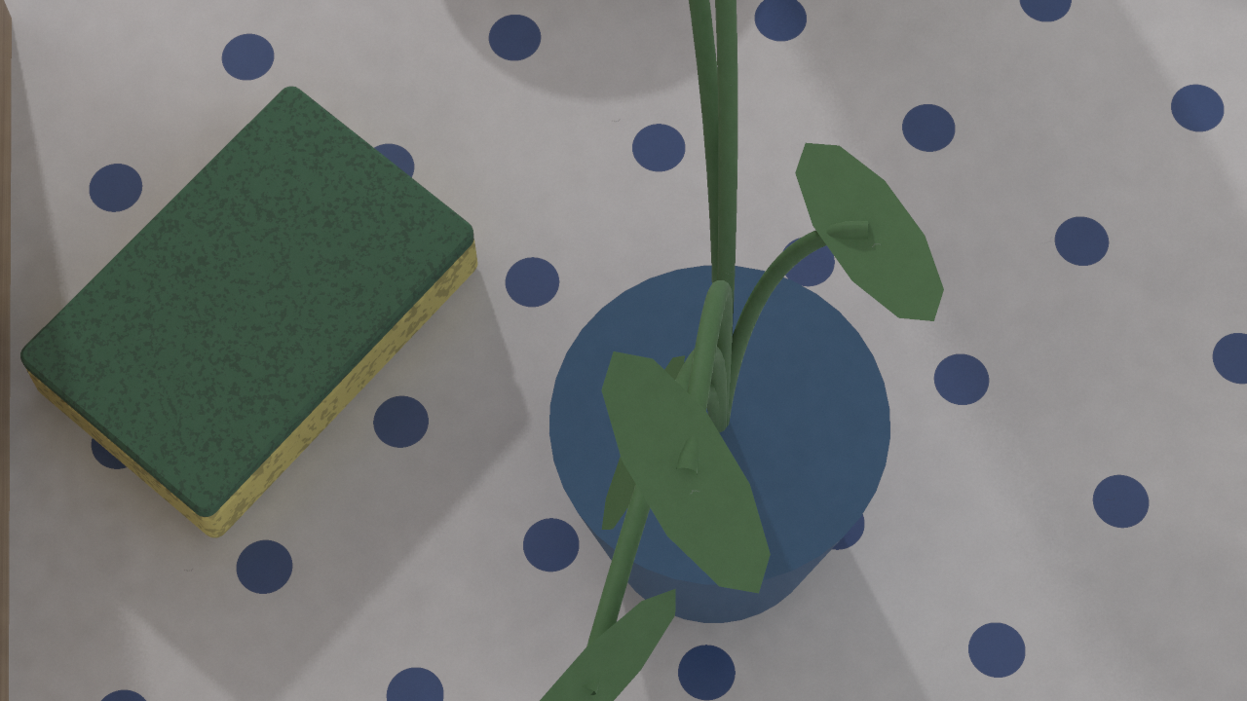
Let me know the depth of the point at x=517, y=388. Use a full sentence. -> From the viewpoint of this photo, the point at x=517, y=388 is 79.4 cm away.
Give me the depth of the sponge @ x=251, y=310. Use a full sentence. -> The sponge @ x=251, y=310 sits 77.6 cm from the camera.
The point at x=575, y=15 or the point at x=774, y=571: which one is nearer the camera? Use a full sentence. -> From the camera's viewpoint, the closer of the point at x=575, y=15 and the point at x=774, y=571 is the point at x=774, y=571.
Say how far the point at x=774, y=571 is from the sponge @ x=251, y=310. Use a full sentence. -> The direct distance between the point at x=774, y=571 and the sponge @ x=251, y=310 works out to 17.3 cm.
Less than 200 cm between the lens and the point at x=633, y=327? (Y/N) -> Y.
Tell me the distance between the camera and the point at x=297, y=124. Use a full sentence. -> In camera coordinates, the point at x=297, y=124 has a depth of 79.7 cm.
Looking at this photo, what's the depth of the point at x=249, y=468? Use a full sentence. -> In this image, the depth of the point at x=249, y=468 is roughly 76.0 cm.
